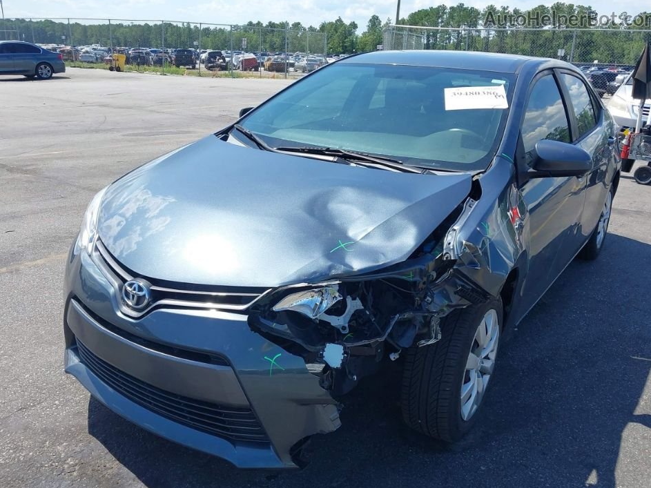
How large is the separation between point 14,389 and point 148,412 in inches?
45.7

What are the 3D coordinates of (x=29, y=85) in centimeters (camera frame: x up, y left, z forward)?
(563, 1050, 2188)

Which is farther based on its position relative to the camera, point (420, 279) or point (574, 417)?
point (574, 417)

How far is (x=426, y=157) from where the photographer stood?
3.23 meters

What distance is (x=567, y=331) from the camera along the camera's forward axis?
13.4ft

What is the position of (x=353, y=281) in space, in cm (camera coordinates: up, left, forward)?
(-14, -10, 229)

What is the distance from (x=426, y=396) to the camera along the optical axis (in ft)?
8.45

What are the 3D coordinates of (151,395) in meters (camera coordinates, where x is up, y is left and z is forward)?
(-0.59, 0.67, 2.37)

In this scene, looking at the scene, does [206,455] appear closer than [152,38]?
Yes

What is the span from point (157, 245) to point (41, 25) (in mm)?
43795

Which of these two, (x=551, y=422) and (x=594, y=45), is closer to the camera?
(x=551, y=422)

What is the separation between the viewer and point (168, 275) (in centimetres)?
233

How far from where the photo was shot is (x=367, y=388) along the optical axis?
104 inches

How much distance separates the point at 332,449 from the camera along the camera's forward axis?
2774 millimetres

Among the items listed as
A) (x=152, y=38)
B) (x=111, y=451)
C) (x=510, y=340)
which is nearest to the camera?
(x=111, y=451)

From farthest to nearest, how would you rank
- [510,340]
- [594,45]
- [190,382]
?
[594,45] → [510,340] → [190,382]

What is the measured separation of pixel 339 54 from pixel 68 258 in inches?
2045

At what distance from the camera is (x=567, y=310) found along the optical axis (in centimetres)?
445

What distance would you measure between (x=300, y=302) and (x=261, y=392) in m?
0.34

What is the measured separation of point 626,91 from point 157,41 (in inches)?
1178

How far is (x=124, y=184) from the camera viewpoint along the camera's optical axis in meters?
3.17

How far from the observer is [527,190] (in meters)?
3.22

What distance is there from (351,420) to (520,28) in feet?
59.8
